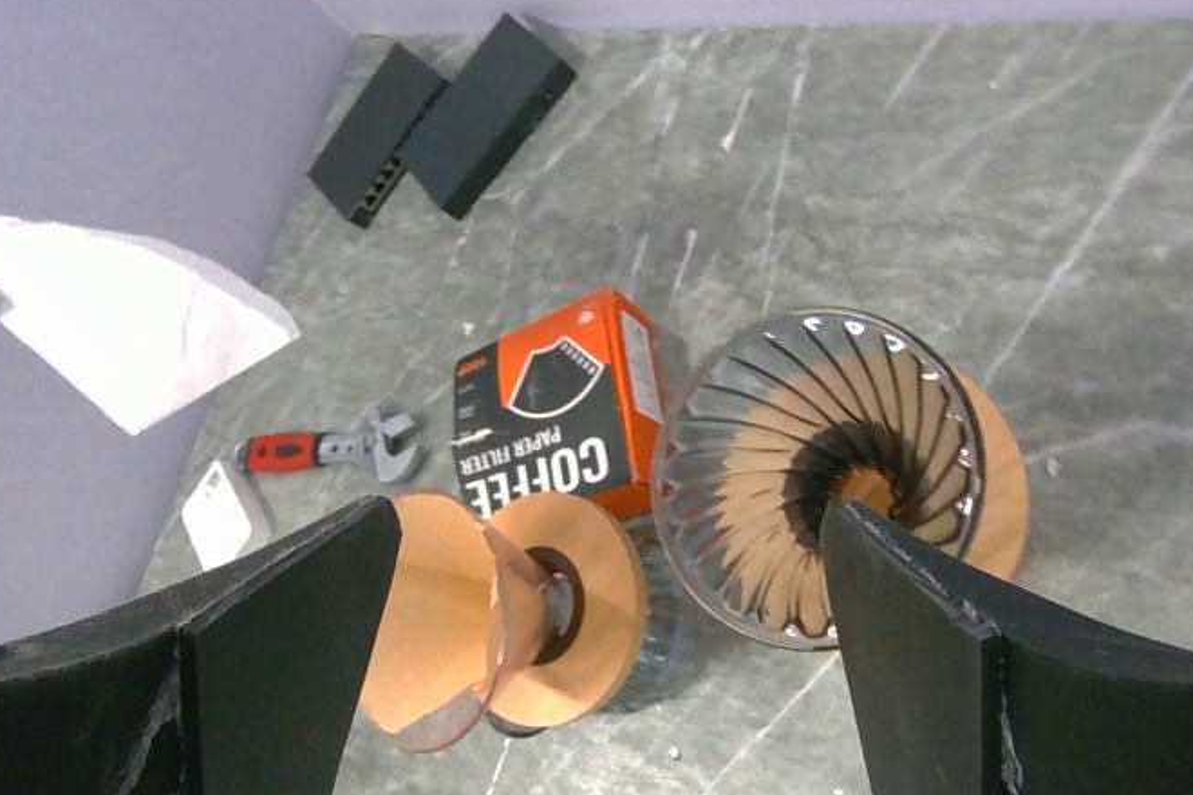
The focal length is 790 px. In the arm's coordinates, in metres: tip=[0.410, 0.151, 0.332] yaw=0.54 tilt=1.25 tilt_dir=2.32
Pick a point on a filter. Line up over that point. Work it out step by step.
Filter: pixel (825, 412)
Where the gripper would land: (949, 619)
Error right in the image ~ -0.004 m
Error up in the image ~ 0.065 m
Image right, in the arm's axes = (cos(yaw), sin(yaw)) = (cos(0.54), sin(0.54)) = (0.858, 0.514)
Image up, in the arm's axes = (-sin(yaw), cos(yaw)) = (-0.514, 0.858)
Move = error right * image right + error up * image up = -0.004 * (0.858, 0.514) + 0.065 * (-0.514, 0.858) = (-0.037, 0.054) m
Goal = tip + move = (0.410, 0.151) + (-0.037, 0.054) = (0.373, 0.205) m
Distance to move = sqrt((-0.037)**2 + 0.054**2) = 0.065 m
Lined up before the move (within 0.02 m)? 0.065 >= 0.02, so no
